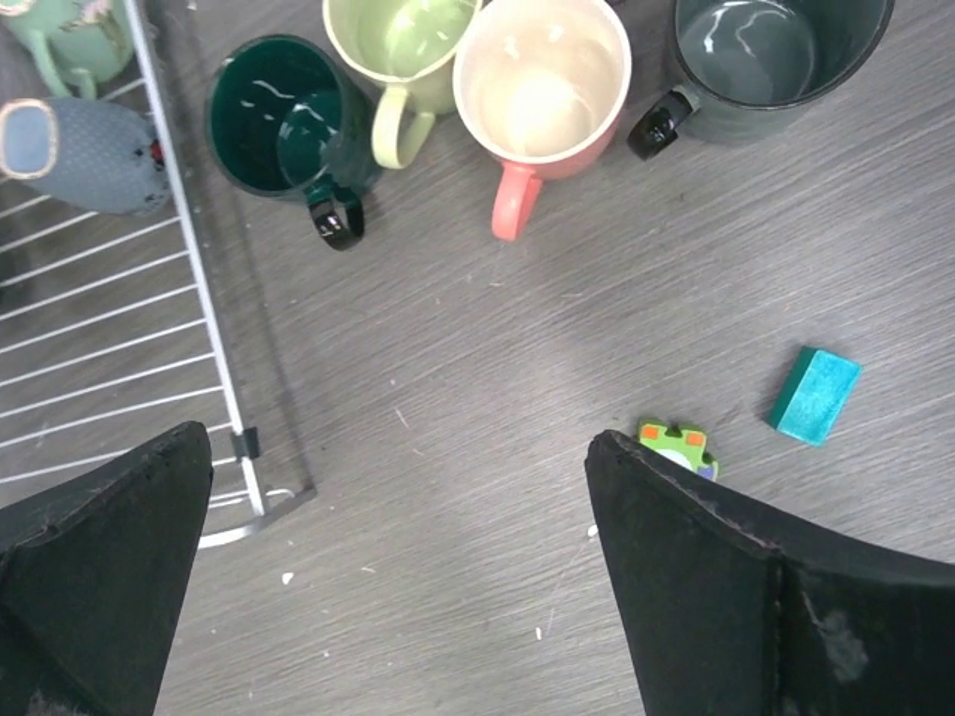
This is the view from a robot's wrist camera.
If the dark grey mug at (x=767, y=52) is pushed straight away from the dark teal mug at (x=288, y=108), which way does the dark grey mug at (x=767, y=52) slide in the image, left or right?
Right
So that the arms' paths don't cross, which object should the right-hand arm in the image handle, the dark teal mug at (x=288, y=108) or the dark grey mug at (x=767, y=52)?
The dark grey mug
If you convert top-origin pixel y to y-up coordinates using y' = height - y, which has the larger y', the teal block at (x=819, y=384) or the pale green mug at (x=393, y=36)?
The pale green mug
In a horizontally flipped copy of this image, which side of the teal block at (x=819, y=384) would the pale green mug at (x=393, y=36) be on, left or right?
Right
Suppose a detector swapped the horizontal pixel positions of the pale green mug at (x=393, y=36) and the teal block at (x=819, y=384), with x growing rightward. Would the x-value it gives the pale green mug at (x=393, y=36) be too small or too large?
Too large
